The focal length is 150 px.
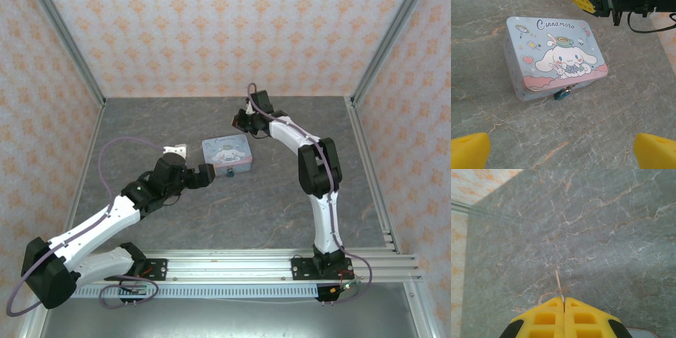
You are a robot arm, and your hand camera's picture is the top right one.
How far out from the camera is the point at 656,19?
736 millimetres

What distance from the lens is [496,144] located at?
229mm

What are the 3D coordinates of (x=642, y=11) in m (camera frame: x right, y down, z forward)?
(0.124, -0.115, 0.236)

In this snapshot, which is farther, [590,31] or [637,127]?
[637,127]

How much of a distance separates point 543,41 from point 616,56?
0.928ft

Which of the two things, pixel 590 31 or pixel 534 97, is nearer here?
pixel 534 97

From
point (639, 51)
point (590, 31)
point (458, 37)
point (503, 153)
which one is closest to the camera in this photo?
point (503, 153)

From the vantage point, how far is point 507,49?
0.835ft

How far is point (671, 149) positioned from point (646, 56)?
54.9cm

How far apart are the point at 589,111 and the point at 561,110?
0.230 feet

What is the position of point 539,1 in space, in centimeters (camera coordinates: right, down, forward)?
(-6.1, -21.3, 38.1)

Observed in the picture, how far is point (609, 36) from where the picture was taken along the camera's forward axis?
47.3 centimetres

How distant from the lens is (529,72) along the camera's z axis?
215 millimetres

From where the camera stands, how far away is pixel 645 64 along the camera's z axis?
0.516m

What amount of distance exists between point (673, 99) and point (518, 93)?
0.534m

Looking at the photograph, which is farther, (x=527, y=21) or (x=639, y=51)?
(x=639, y=51)

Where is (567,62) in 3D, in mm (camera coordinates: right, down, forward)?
(7, -37, 255)

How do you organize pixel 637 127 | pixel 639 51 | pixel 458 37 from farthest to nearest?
pixel 639 51 → pixel 637 127 → pixel 458 37

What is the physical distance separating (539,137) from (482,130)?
9.5cm

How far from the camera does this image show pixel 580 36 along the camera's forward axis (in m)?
0.292

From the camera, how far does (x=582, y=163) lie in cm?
28.4

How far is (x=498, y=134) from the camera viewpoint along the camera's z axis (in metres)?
0.234

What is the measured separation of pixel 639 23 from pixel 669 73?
0.750 feet
